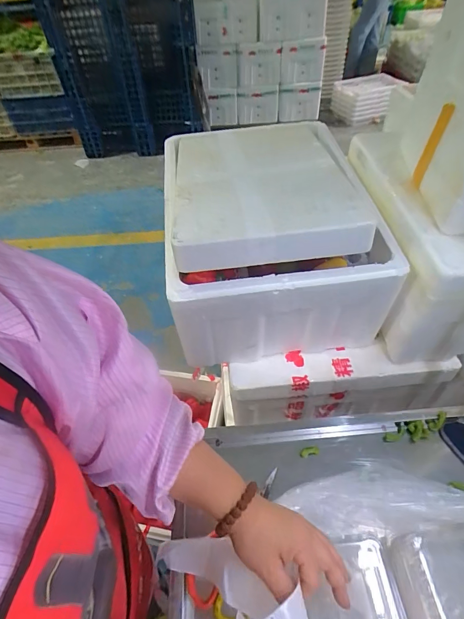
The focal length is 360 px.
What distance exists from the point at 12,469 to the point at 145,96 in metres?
2.81

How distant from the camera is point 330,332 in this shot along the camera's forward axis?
0.74 meters

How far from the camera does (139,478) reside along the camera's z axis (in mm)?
357

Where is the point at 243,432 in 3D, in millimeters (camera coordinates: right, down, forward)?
(19, 203, 586)

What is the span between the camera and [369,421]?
58.2cm

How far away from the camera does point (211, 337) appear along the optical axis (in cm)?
70.4

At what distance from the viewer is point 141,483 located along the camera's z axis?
358 millimetres

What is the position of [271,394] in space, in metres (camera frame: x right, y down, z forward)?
(0.088, 0.189, 0.799)

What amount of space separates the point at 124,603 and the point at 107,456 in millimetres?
178

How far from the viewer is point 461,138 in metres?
0.62

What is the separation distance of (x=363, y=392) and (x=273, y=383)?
0.23 metres

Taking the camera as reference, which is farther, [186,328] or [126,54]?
[126,54]

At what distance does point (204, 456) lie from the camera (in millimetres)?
390

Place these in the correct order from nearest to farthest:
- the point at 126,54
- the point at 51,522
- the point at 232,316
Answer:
the point at 51,522 → the point at 232,316 → the point at 126,54

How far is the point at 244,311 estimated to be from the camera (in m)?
0.66

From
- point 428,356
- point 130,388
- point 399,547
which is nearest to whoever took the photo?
point 130,388

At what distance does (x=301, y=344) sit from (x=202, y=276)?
0.29 m

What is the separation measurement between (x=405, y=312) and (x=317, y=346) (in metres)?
0.19

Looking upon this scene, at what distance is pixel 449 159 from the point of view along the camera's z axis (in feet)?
2.12

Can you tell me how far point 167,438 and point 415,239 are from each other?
0.59 m

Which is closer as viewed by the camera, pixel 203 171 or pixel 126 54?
pixel 203 171

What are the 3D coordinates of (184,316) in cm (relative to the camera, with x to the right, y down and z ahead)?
(-8.4, 1.2, 63.6)

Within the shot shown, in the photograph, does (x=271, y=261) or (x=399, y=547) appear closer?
(x=399, y=547)
